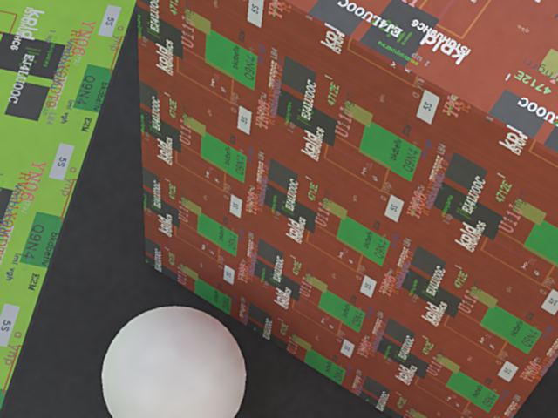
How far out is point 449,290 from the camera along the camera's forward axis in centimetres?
40.1

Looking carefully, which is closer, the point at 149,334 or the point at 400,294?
the point at 400,294

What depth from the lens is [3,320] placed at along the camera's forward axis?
1211 millimetres

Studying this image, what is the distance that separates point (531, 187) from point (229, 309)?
0.213 m

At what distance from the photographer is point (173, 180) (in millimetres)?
457

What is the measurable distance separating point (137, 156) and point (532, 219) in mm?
259

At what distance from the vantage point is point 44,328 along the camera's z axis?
51.5 cm

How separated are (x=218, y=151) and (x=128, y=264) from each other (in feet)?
0.427

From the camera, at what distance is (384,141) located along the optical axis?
1.170ft

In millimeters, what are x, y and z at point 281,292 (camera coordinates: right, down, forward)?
(1, 33, 477)

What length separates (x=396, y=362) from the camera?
0.465 m

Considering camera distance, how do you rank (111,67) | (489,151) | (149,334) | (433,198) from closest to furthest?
(489,151), (433,198), (149,334), (111,67)

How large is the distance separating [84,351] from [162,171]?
101mm

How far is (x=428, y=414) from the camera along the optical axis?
48.4cm

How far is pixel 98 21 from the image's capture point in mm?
1405

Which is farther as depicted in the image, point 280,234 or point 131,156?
point 131,156

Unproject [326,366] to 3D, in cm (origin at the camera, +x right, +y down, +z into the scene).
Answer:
(2.0, 6.6, 50.6)

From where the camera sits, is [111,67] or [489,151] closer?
[489,151]

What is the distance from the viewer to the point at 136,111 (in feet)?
1.880

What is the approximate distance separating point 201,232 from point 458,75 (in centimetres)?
17.6

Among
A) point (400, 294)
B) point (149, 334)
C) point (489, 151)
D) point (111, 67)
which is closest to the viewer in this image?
point (489, 151)

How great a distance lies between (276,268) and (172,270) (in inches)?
2.99

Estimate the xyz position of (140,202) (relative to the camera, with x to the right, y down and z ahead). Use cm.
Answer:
(-6.3, -0.3, 54.9)
